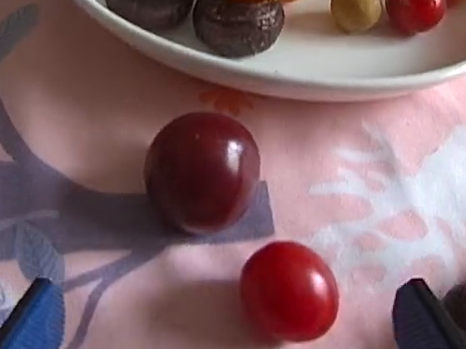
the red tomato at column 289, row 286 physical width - 1.1 inches.
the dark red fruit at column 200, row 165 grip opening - 1.4 inches.
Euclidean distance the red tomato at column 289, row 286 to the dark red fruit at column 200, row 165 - 1.8 inches.
